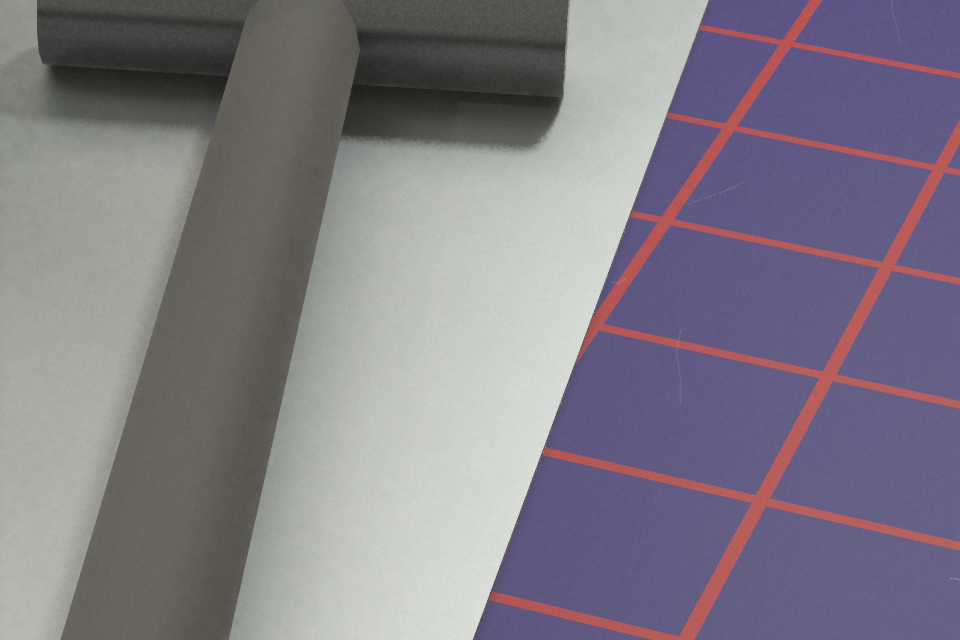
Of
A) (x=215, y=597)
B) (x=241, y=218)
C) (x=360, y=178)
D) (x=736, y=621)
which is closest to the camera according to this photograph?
(x=215, y=597)

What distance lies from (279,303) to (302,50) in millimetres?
93

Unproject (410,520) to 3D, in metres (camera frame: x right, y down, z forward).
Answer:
(-0.012, 0.034, 0.548)

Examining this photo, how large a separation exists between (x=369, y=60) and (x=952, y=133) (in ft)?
0.405

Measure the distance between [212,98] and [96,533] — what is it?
0.194 m

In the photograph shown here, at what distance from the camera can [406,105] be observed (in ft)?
2.241

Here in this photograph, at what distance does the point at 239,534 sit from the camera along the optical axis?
1.673 feet

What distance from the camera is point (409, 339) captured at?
0.600 m

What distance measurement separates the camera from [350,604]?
0.526 m

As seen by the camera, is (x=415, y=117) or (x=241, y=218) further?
(x=415, y=117)

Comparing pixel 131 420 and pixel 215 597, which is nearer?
pixel 215 597

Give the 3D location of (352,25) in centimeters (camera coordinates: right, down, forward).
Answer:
(-2.6, -6.1, 67.1)

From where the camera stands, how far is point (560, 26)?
672mm

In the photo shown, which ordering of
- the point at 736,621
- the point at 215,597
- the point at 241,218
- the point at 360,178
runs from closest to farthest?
the point at 215,597 → the point at 736,621 → the point at 241,218 → the point at 360,178

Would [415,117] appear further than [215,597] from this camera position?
Yes

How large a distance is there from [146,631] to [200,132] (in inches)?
8.34

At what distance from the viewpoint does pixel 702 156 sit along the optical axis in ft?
2.200

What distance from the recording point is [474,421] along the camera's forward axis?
1.889 feet

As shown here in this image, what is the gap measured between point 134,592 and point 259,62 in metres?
0.183

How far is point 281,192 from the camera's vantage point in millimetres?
597

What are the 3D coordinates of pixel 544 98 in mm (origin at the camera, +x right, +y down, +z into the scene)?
(14, -47, 688)

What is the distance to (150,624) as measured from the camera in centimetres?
47.6

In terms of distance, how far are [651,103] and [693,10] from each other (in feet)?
0.161
